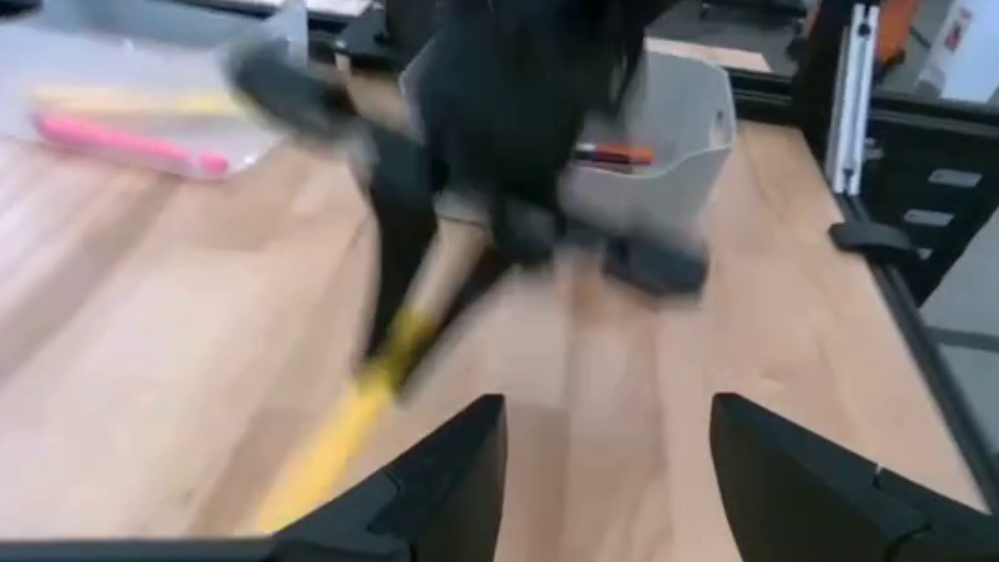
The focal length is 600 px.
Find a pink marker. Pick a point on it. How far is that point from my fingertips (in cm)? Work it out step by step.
Where the fingertips would meet: at (614, 425), depth ≈ 11.0 cm
Pink marker: at (75, 132), depth ≈ 38.1 cm
Forward = object depth - fingertip depth = 38.1 - 11.0 = 27.1 cm
Right of the fingertips ≈ -32.1 cm
Down from the fingertips ≈ -13.9 cm
Distance = √(forward² + right² + down²) = √(27.1² + (-32.1)² + (-13.9)²) = 44.2 cm
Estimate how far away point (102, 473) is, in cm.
23.7
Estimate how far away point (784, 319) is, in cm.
35.5
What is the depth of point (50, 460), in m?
0.239
